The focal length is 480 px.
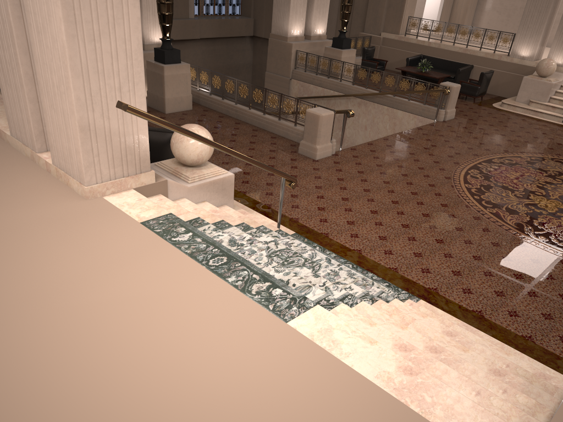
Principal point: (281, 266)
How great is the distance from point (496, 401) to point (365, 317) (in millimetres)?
1038

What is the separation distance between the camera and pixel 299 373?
2886 millimetres

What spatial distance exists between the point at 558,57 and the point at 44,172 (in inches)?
561

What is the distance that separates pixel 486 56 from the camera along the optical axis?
14891mm

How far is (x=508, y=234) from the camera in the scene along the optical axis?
6.88 m

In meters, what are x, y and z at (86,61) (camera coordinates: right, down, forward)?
(-1.62, -1.70, 4.02)

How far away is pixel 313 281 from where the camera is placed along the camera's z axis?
165 inches

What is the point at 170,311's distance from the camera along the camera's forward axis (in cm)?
327

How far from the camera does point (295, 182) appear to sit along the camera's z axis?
18.6ft

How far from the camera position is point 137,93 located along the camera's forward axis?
14.7 ft

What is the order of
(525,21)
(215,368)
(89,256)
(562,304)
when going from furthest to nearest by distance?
(525,21)
(562,304)
(89,256)
(215,368)

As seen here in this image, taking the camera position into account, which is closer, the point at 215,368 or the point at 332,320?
the point at 215,368

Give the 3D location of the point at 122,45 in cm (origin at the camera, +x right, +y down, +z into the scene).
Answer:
(-137, -190, 418)

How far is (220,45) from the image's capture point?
2093 cm

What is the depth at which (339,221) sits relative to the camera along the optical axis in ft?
22.2

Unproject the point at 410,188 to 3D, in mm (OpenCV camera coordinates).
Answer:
(2136, -1299, 8026)

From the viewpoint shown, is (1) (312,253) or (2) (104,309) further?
(1) (312,253)

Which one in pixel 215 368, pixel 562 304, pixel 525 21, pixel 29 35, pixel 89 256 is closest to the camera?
pixel 215 368

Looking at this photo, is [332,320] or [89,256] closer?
[332,320]

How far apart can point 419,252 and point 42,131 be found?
459 cm

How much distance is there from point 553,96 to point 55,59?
13.4m

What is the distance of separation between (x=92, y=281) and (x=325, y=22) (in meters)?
14.0

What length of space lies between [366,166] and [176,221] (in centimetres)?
520
